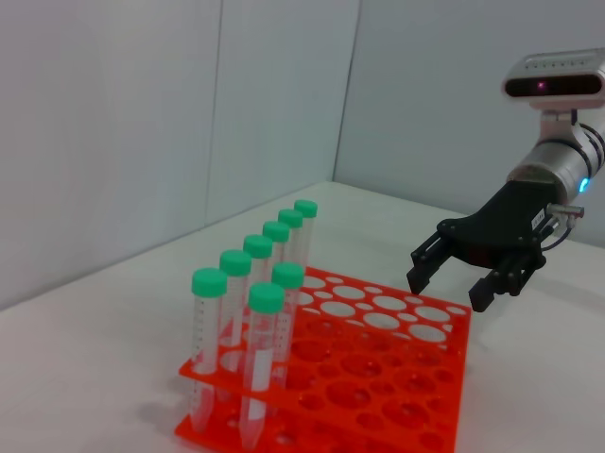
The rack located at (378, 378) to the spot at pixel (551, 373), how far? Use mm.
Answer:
Around 222 millimetres.
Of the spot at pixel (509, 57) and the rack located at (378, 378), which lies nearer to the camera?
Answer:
The rack located at (378, 378).
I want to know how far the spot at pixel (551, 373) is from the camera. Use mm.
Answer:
Around 526 millimetres.
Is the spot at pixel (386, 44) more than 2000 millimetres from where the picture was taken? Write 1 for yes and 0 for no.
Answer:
0
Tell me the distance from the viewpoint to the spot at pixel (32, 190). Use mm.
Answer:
Around 493 millimetres.
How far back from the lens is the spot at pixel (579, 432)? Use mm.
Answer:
Around 448 millimetres.
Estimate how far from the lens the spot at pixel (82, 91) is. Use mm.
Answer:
Around 509 millimetres.
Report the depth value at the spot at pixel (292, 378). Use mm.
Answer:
Around 394 millimetres.
